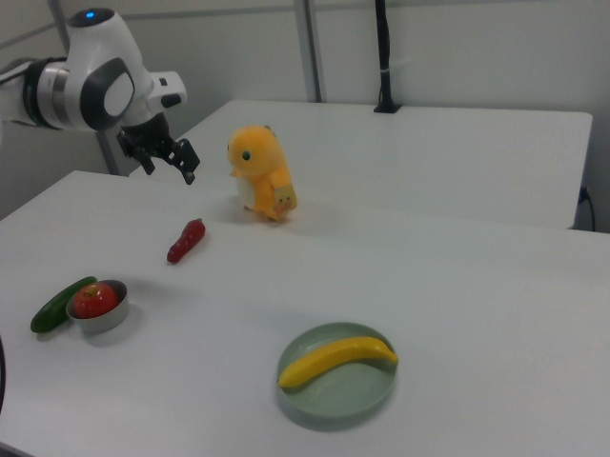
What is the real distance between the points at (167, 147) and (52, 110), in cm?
22.9
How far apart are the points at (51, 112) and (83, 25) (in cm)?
13.4
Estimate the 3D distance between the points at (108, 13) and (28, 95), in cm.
16.7
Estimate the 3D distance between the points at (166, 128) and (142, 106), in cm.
8.1
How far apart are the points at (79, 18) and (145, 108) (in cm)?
16.3
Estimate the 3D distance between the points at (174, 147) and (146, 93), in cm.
12.0
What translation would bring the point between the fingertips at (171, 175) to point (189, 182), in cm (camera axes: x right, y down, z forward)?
4.0, 1.5, -2.6
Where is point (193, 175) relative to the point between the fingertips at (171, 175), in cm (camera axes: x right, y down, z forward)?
4.8, 0.3, -2.8
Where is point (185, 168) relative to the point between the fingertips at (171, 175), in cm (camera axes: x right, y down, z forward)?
4.0, -0.9, -5.9
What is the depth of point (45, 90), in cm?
82.4
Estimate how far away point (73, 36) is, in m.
0.832
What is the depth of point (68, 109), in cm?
82.1
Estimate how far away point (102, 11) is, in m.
0.858
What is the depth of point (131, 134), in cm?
98.8
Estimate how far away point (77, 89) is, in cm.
80.9
